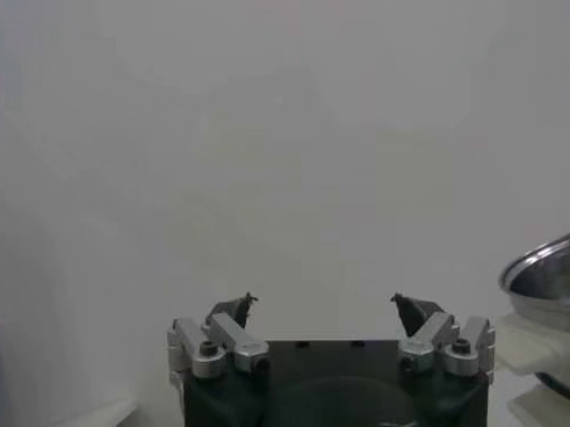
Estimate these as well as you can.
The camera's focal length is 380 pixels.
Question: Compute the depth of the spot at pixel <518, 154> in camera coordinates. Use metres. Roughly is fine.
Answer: 0.61 metres

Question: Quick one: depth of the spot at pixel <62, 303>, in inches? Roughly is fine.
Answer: 27 inches

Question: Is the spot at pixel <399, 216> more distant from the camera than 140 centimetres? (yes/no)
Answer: no

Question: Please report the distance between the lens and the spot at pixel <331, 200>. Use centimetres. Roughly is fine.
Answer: 65 centimetres

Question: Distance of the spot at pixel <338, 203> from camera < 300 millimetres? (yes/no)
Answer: no

